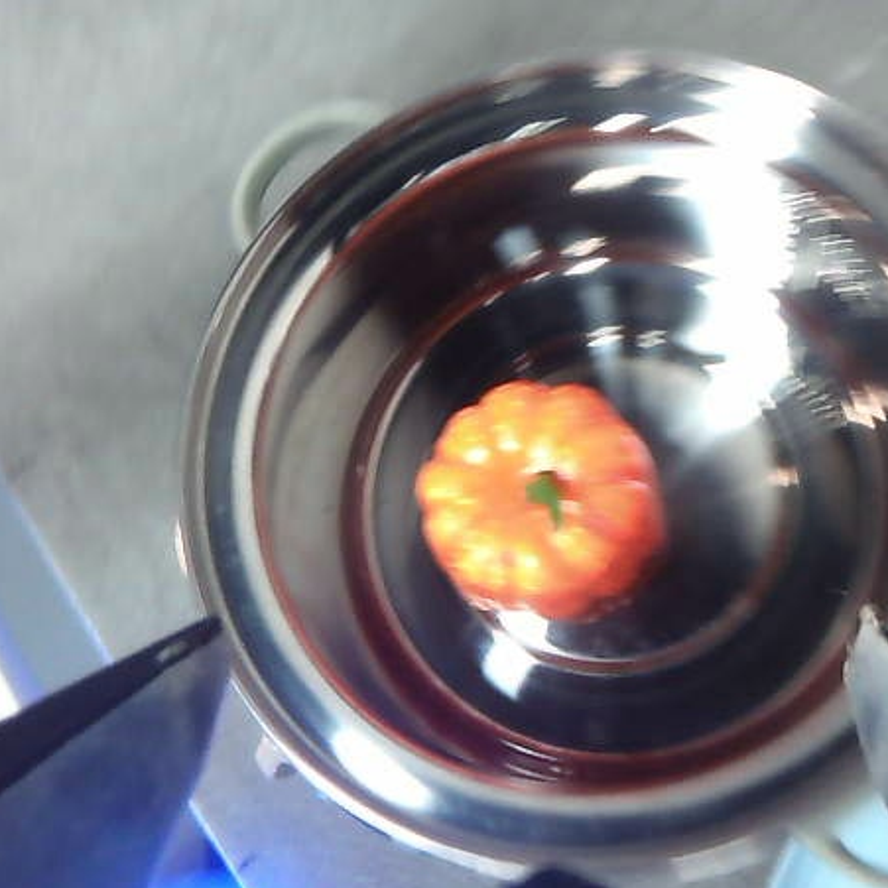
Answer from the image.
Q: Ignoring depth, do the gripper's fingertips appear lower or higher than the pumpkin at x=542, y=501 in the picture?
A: In the picture, the gripper's fingertips appear lower than the pumpkin at x=542, y=501.
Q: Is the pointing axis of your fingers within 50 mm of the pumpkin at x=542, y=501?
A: Yes
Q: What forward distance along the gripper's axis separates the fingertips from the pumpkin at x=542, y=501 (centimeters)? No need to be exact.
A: I'd say 14 cm.
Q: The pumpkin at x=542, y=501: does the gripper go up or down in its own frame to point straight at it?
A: Go down.
